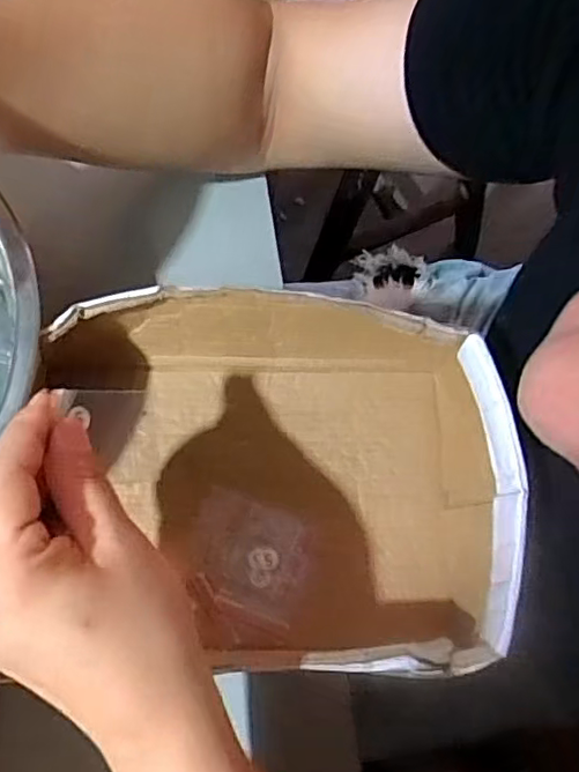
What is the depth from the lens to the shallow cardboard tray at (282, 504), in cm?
33.1
